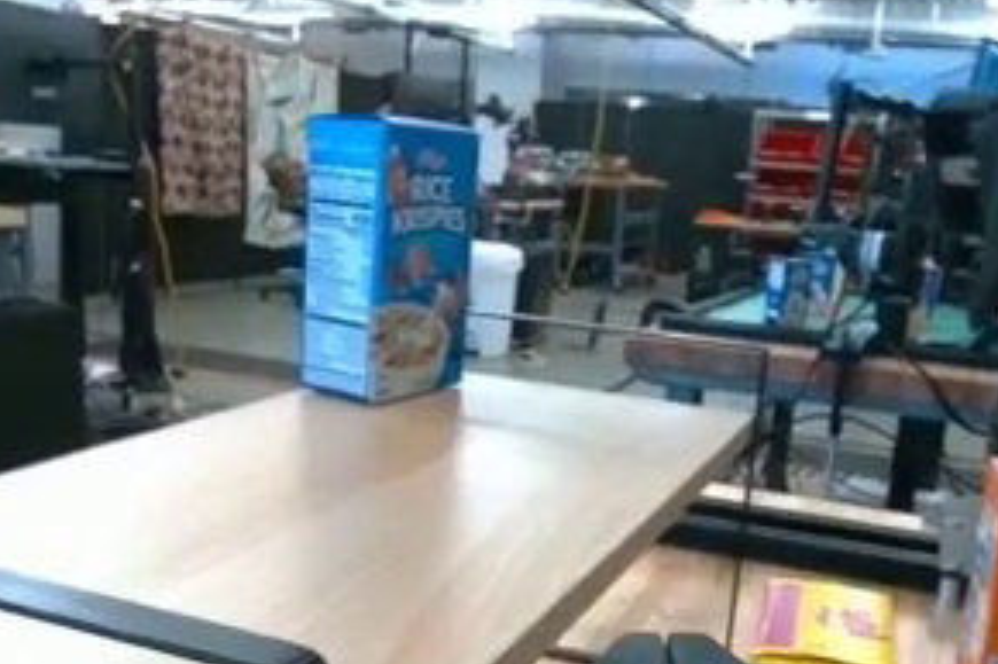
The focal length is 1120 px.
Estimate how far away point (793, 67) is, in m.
4.267
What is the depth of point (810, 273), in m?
2.023
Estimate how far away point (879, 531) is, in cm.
81.4
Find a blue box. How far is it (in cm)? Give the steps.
Location: (390, 256)
Endpoints: (307, 256), (468, 261)
Span in the image = √((468 - 307)² + (261 - 256)²) = 161 px
True span ≈ 7.4 cm
Distance from the camera = focal length × true span / span in the image = 1120 × 7.4 / 161 = 51.5 cm
